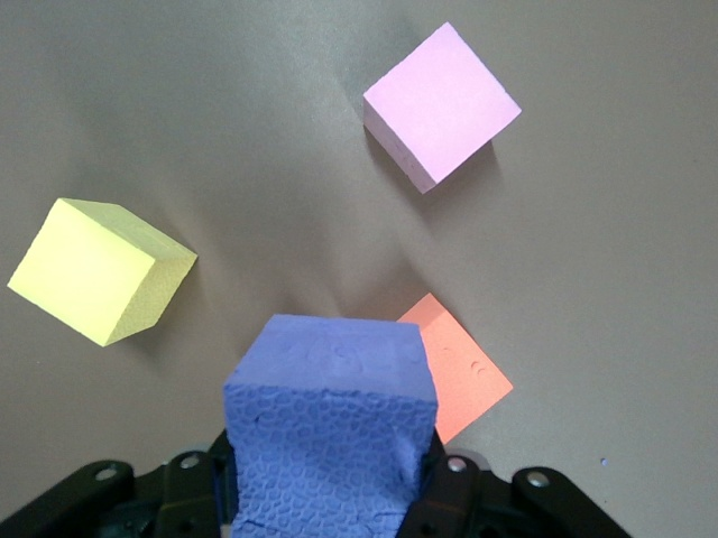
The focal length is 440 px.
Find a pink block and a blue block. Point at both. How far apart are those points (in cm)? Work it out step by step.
Pink block: pixel (440, 105), depth ≈ 23.0 cm
Blue block: pixel (330, 398), depth ≈ 11.4 cm
Gap across the image ≈ 13.2 cm
Depth gap = 23.0 - 11.4 = 11.6 cm
Distance = sqrt(gap across the image^2 + depth gap^2) = sqrt(13.2^2 + 11.6^2) = 17.6 cm
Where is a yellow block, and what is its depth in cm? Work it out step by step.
Pixel: (103, 271)
Opposite edges: (39, 231), (164, 310)
Span in pixels = sqrt((164 - 39)^2 + (310 - 231)^2) = 148 px
Real span ≈ 8.5 cm
Depth = focal length * real span / span in pixels = 440 * 8.5 / 148 = 25.3 cm
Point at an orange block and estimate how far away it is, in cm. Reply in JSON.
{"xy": [469, 383], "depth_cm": 24.1}
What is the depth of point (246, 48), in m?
0.28
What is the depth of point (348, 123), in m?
0.29
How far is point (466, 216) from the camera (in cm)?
29.5
